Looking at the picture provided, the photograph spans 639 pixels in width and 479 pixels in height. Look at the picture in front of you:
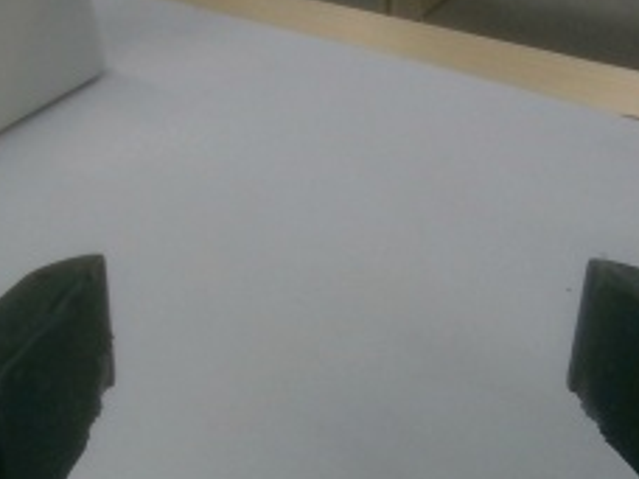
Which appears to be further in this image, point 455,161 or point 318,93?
point 318,93

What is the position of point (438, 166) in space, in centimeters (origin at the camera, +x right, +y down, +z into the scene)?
(6.5, -4.0, 34.1)

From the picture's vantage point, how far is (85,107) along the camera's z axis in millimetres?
406

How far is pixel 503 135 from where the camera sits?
1.178 ft

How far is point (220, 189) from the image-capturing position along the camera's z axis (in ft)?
1.10

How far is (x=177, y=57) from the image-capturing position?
45.2cm

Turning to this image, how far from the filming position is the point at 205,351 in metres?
0.26

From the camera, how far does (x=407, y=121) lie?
1.232 feet

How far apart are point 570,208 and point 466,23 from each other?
1796 mm

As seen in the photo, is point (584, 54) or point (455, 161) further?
point (584, 54)

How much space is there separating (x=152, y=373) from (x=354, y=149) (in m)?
0.18

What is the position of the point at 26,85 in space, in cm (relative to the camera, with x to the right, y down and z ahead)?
(-18.9, -9.9, 38.2)

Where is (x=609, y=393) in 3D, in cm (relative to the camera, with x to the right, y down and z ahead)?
(4.3, 2.3, 9.2)

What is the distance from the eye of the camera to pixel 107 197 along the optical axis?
0.34 metres

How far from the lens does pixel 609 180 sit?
0.33m

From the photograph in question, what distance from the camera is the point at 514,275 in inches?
11.01

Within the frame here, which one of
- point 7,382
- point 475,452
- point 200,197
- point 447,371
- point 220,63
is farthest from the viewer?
point 220,63

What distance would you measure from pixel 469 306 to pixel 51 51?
1.007 ft

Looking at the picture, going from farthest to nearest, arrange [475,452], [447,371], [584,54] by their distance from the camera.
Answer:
1. [584,54]
2. [447,371]
3. [475,452]

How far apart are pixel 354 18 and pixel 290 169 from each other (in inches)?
9.85

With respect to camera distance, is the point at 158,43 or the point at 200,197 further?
the point at 158,43

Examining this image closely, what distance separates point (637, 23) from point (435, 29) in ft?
5.56

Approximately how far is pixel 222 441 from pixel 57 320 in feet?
0.54
